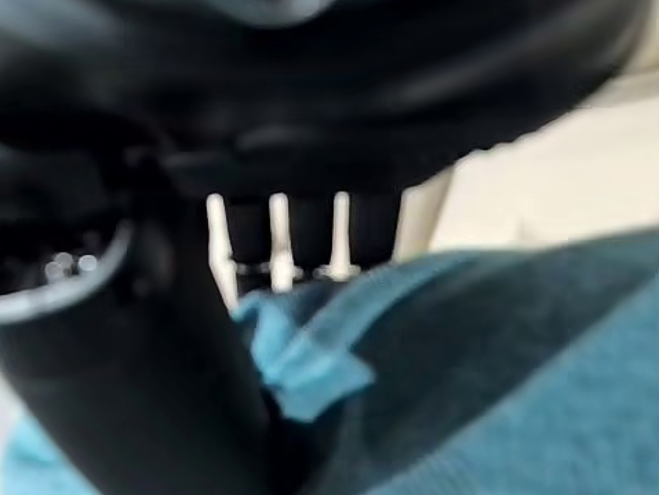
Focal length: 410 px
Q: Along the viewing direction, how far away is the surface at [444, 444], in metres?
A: 0.078
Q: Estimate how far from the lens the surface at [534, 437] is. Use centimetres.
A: 7.4
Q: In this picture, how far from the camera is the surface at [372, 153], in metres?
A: 0.064
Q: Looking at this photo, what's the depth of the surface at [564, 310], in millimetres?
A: 86
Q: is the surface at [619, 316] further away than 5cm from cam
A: yes
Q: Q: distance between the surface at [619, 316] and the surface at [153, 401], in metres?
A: 0.086
